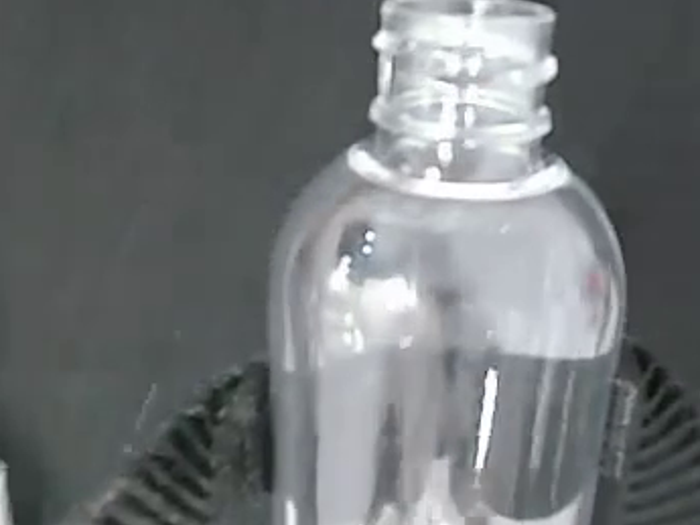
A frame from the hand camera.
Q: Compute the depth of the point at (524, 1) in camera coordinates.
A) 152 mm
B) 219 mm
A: A) 152 mm
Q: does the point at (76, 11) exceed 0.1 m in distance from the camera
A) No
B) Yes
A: B) Yes
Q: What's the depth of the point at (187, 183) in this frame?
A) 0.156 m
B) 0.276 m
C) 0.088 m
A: A) 0.156 m
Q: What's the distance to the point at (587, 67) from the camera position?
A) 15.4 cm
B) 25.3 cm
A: A) 15.4 cm
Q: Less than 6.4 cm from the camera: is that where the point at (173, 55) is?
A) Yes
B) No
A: B) No
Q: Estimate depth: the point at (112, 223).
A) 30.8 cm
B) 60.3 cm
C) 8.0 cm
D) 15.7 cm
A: D) 15.7 cm
